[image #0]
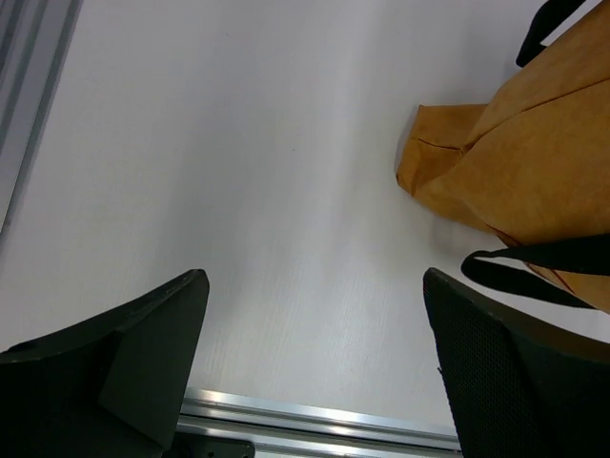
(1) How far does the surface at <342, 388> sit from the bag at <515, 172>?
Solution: Measured in 3D, the distance from the bag at <515, 172> to the surface at <342, 388> is 31.8 cm.
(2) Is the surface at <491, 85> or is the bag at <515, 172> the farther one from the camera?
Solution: Out of the surface at <491, 85> and the bag at <515, 172>, the one further from the camera is the surface at <491, 85>.
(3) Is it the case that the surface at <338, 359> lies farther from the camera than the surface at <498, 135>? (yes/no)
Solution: yes
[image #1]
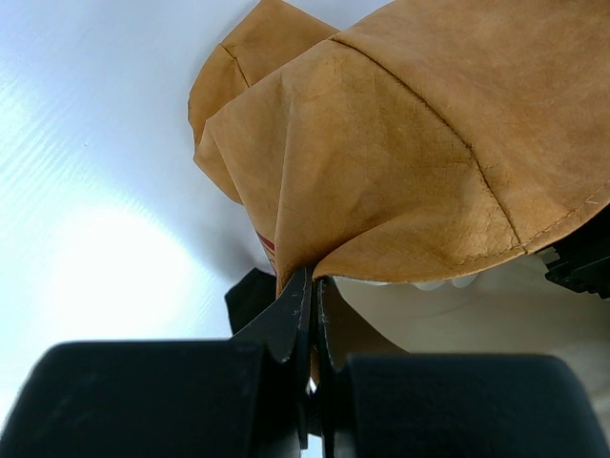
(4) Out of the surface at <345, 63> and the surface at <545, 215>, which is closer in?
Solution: Comparing the surface at <345, 63> and the surface at <545, 215>, the smaller distance from the camera belongs to the surface at <545, 215>.
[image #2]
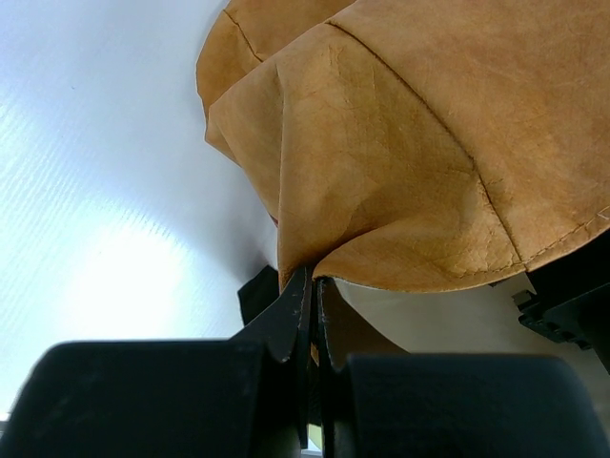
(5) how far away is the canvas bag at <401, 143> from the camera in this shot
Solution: The photo places the canvas bag at <401, 143> at a depth of 13.1 cm.
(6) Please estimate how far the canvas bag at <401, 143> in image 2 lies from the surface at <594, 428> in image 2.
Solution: The 3D distance between the canvas bag at <401, 143> in image 2 and the surface at <594, 428> in image 2 comes to 11.0 cm.
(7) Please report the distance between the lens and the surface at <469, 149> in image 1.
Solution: Along the camera's viewing axis, the surface at <469, 149> in image 1 is 11.8 cm out.
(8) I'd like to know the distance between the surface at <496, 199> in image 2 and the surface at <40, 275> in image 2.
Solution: The distance of the surface at <496, 199> in image 2 from the surface at <40, 275> in image 2 is about 27.8 cm.
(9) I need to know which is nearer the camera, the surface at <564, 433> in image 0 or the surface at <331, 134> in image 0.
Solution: Comparing the surface at <564, 433> in image 0 and the surface at <331, 134> in image 0, the smaller distance from the camera belongs to the surface at <564, 433> in image 0.
